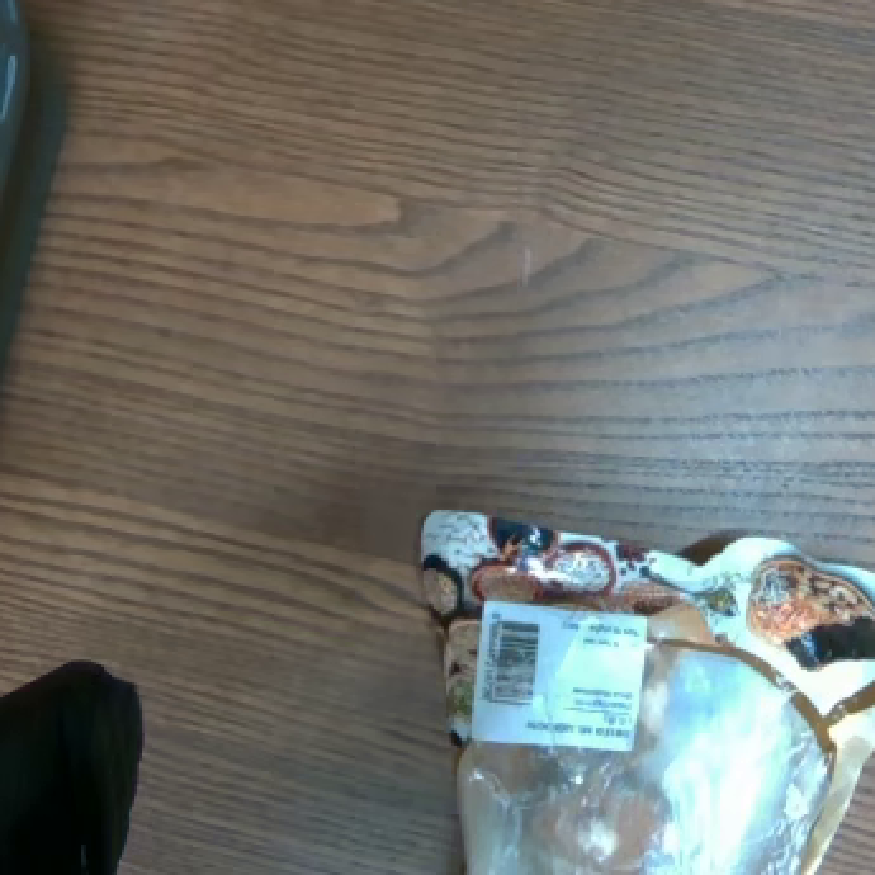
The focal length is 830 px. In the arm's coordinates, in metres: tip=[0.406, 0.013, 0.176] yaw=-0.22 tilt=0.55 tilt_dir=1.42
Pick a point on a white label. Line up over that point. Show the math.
White label: pixel (559, 655)
Going straight down, the gripper lands at: (540, 581)
Error right in the picture ≈ 0.006 m
Error up in the picture ≈ -0.021 m
Picture right, in the arm's axes = (cos(yaw), sin(yaw)) = (cos(-0.22), sin(-0.22)) = (0.976, -0.218)
Picture up, in the arm's axes = (-sin(yaw), cos(yaw)) = (0.218, 0.976)
Move = error right × picture right + error up × picture up = 0.006 × (0.976, -0.218) + (-0.021) × (0.218, 0.976) = (0.001, -0.022) m
New position = tip + move = (0.406, 0.013) + (0.001, -0.022) = (0.407, -0.009) m
Length of the move = √(0.001² + (-0.022)²) = 0.022 m
Already lined up (within 0.02 m)? 0.022 ≥ 0.02, so no
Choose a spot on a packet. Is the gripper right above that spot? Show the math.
Packet: pixel (665, 683)
Going straight down, the gripper lands at: (540, 581)
Error right in the picture ≈ 0.038 m
Error up in the picture ≈ -0.029 m
Picture right, in the arm's axes = (cos(yaw), sin(yaw)) = (cos(-0.22), sin(-0.22)) = (0.976, -0.218)
Picture up, in the arm's axes = (-sin(yaw), cos(yaw)) = (0.218, 0.976)
Move = error right × picture right + error up × picture up = 0.038 × (0.976, -0.218) + (-0.029) × (0.218, 0.976) = (0.031, -0.037) m
New position = tip + move = (0.406, 0.013) + (0.031, -0.037) = (0.437, -0.024) m
Length of the move = √(0.031² + (-0.037)²) = 0.048 m
Lined up (within 0.02 m)? 0.048 ≥ 0.02, so no
